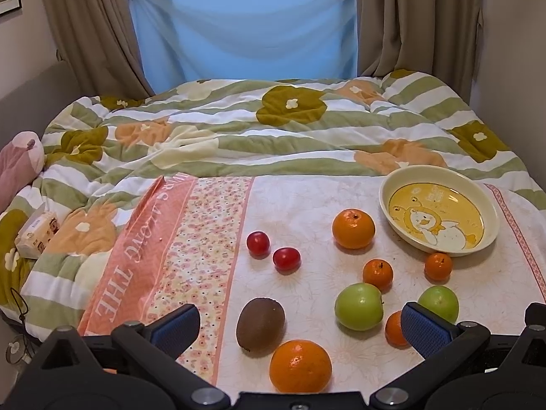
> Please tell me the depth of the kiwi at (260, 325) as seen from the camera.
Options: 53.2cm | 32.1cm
32.1cm
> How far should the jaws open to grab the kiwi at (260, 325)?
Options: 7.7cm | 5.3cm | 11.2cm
5.3cm
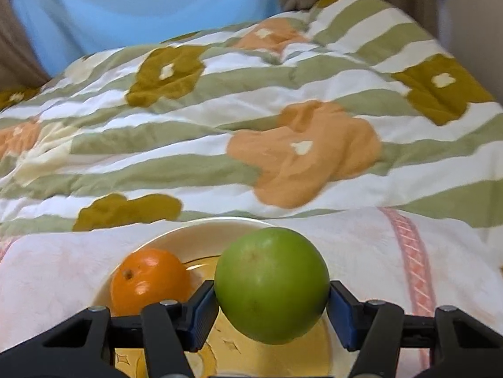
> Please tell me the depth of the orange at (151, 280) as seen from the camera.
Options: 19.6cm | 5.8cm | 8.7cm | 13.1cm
19.6cm
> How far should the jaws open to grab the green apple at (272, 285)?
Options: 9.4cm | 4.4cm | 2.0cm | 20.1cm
4.4cm
